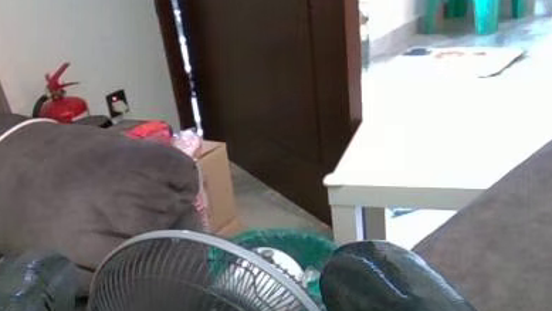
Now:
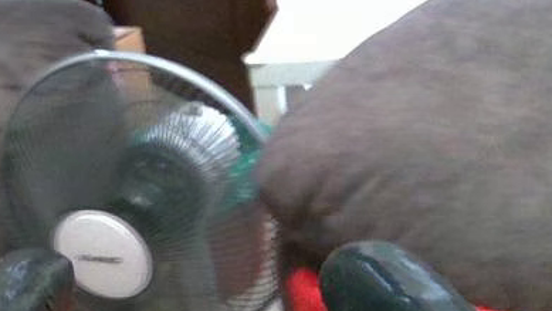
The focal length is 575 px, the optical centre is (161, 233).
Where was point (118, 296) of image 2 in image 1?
out of view
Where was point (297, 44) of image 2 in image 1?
[375, 167]
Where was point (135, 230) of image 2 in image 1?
out of view
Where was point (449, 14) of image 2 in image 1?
[493, 244]
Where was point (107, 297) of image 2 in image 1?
out of view
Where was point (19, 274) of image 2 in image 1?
on the gripper
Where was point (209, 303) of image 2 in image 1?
out of view
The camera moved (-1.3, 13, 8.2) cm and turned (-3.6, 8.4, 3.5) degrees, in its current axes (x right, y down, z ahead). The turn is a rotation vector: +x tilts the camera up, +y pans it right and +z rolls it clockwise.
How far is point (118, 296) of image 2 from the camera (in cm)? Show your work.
Same point in image 1: out of view, so can't triangulate
Estimated depth ≈ 57.6 cm
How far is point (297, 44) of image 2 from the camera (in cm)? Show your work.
Same point in image 1: (375, 167)
Lens distortion: small
With the camera's turn undone = (375, 167) rotated by (3.6, -8.4, -3.5) degrees = (280, 124)
Disparity in y = 124 − 44 = 80 px
Pixels from centre = 124 − 233 = -109 px
Depth = (focal length × move down − pixels from centre × move ahead) ÷ disparity = (575 × 13 − (-109) × 8.2) ÷ 80 = (7475 − (-893.8)) ÷ 80 = 8368.8 ÷ 80 = 104.6 cm
